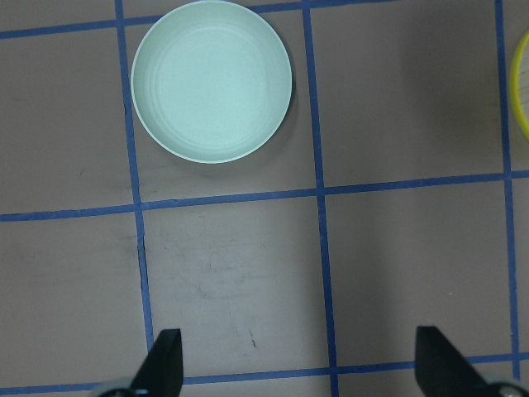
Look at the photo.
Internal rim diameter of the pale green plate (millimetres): 191 mm
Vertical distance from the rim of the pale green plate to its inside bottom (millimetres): 22 mm
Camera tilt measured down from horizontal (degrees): 87°
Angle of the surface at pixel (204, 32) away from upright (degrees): 78°
